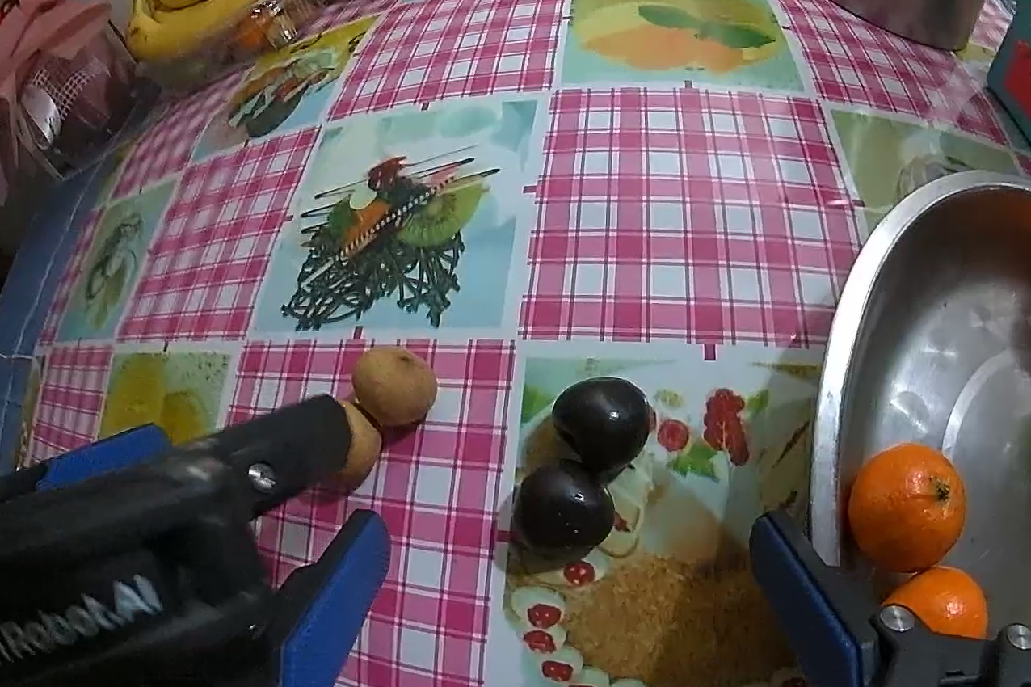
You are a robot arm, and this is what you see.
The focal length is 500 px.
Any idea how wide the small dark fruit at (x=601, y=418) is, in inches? That'd be about 0.9 in.
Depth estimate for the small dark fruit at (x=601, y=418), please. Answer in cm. About 12.9 cm.
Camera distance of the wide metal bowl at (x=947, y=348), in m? Estimated at 0.137 m.
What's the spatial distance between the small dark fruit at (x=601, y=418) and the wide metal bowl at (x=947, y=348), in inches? That's roughly 5.0 in.
